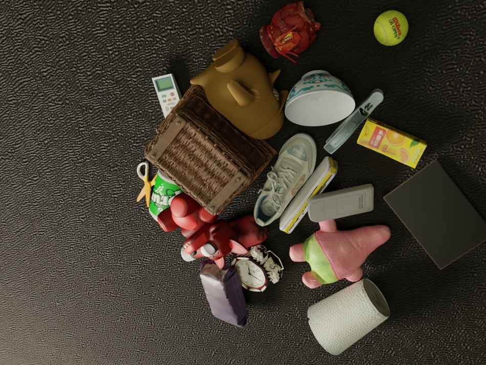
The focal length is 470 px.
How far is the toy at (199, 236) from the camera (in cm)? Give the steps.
Opposite edges: (172, 198), (223, 267)
Physical span parallel to the image plane ≈ 19.5 cm
Span in pixels = √((223 − 172)² + (267 − 198)²) = 86 px
Distance from the camera = focal length × physical span ÷ span in pixels = 470 × 19.5 ÷ 86 = 106.6 cm
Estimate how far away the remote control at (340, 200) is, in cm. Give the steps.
Opposite edges: (307, 210), (374, 196)
Physical span parallel to the image plane ≈ 15.2 cm
Span in pixels = √((374 − 307)² + (210 − 196)²) = 68 px
Distance from the camera = focal length × physical span ÷ span in pixels = 470 × 15.2 ÷ 68 = 105.1 cm
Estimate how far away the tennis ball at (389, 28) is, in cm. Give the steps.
Opposite edges: (391, 10), (391, 46)
Physical span parallel to the image plane ≈ 7.0 cm
Span in pixels = 46 − 10 = 36 px
Distance from the camera = focal length × physical span ÷ span in pixels = 470 × 7.0 ÷ 36 = 91.4 cm
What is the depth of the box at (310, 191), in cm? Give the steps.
Opposite edges: (334, 160), (280, 230)
Physical span parallel to the image plane ≈ 20.4 cm
Span in pixels = √((334 − 280)² + (230 − 160)²) = 88 px
Distance from the camera = focal length × physical span ÷ span in pixels = 470 × 20.4 ÷ 88 = 109.0 cm
